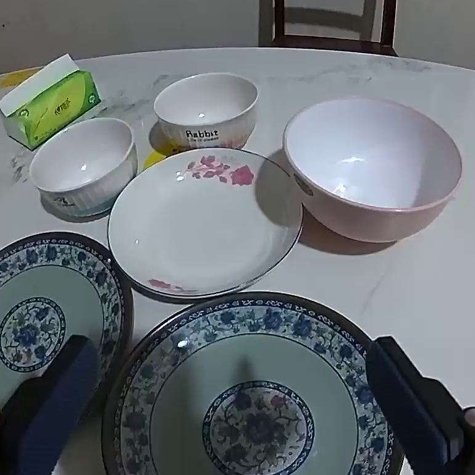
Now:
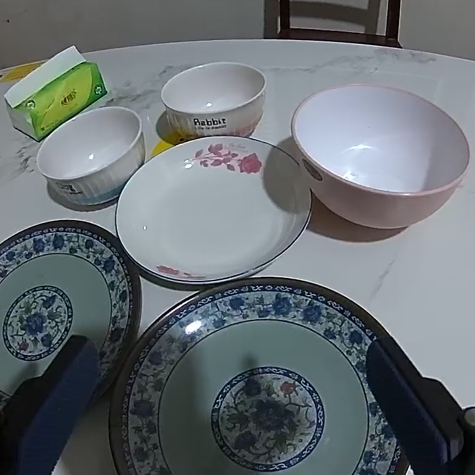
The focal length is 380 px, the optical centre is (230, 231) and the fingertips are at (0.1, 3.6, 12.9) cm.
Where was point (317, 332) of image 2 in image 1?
[307, 347]
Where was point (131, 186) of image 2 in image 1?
[123, 199]
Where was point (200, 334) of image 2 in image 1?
[191, 347]
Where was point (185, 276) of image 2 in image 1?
[177, 290]
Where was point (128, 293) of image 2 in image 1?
[120, 307]
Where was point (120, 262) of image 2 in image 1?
[112, 275]
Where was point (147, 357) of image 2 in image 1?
[139, 370]
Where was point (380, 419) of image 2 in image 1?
[370, 432]
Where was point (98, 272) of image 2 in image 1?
[90, 284]
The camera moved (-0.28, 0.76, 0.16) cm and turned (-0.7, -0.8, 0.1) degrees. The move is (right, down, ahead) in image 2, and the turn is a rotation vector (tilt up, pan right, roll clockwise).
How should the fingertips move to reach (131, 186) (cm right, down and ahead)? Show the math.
Match in image 1: (123, 199)
Lens distortion: small
Corrected for the turn = (123, 199) rotated by (0.7, 0.8, -0.1) degrees = (129, 195)
Parallax in y = 195 - 186 = 9 px, too small to triangulate
Estimated depth: about 34.7 cm
Right of the camera: about -9.2 cm
Down from the camera: about -4.2 cm
Offset = (right, down, depth) - fingertips = (-9.2, -4.2, 34.7) - (0.1, 3.6, 12.9) = (-9.3, -7.8, 21.8) cm
Would the fingertips close on that exact spot? no
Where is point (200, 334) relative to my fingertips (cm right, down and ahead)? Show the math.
Match in image 1: (191, 347)
Lens distortion: small
Corrected for the turn = (191, 347) rotated by (0.7, 0.8, -0.1) degrees = (197, 342)
Parallax in y = 342 - 334 = 8 px, too small to triangulate
Estimated depth: about 26.5 cm
Right of the camera: about -2.1 cm
Down from the camera: about 7.4 cm
Offset = (right, down, depth) - fingertips = (-2.1, 7.4, 26.5) - (0.1, 3.6, 12.9) = (-2.2, 3.8, 13.6) cm
Would the fingertips close on that exact spot? no
